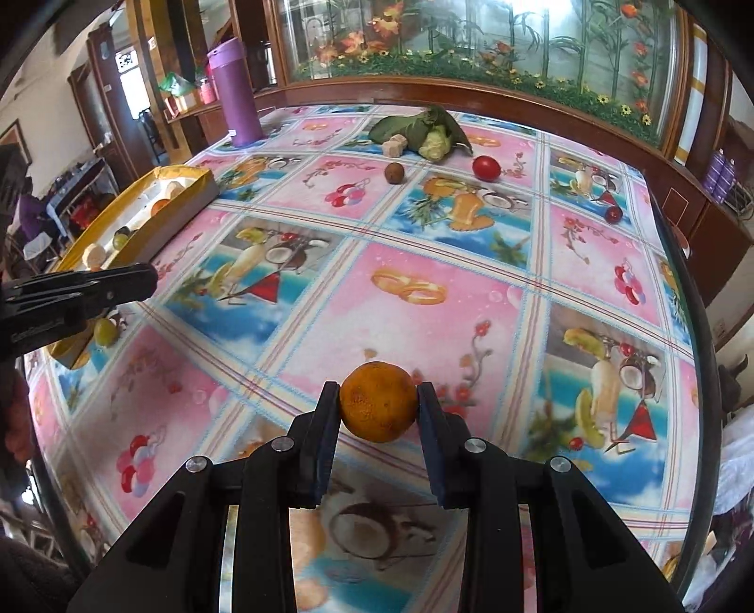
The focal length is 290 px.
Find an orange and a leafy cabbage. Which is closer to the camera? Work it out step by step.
Orange: pixel (378, 408), depth ≈ 10.2 cm
Leafy cabbage: pixel (436, 137), depth ≈ 29.1 cm
Compare the depths: 10.2 < 29.1
Closer: orange
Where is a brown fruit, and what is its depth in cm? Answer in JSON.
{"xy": [394, 173], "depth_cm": 27.1}
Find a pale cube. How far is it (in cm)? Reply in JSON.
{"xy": [394, 145], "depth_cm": 31.6}
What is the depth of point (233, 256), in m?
0.235
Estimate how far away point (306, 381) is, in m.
0.163
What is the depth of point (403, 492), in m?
0.123
